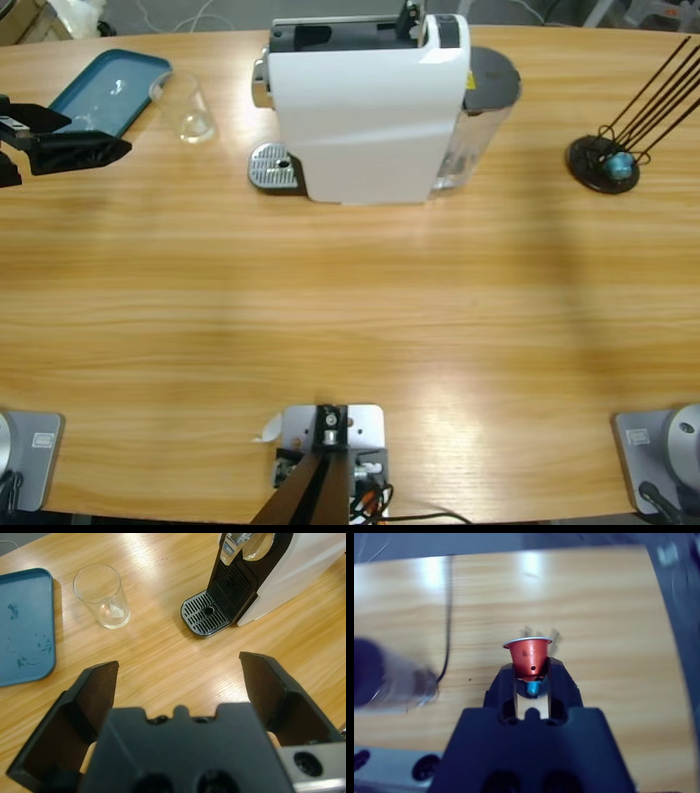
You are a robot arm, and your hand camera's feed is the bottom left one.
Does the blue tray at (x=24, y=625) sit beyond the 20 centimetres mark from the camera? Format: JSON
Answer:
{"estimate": true}
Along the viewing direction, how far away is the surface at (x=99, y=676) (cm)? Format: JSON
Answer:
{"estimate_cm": 9.6}
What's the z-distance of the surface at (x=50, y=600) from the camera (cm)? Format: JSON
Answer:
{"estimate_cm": 30.7}
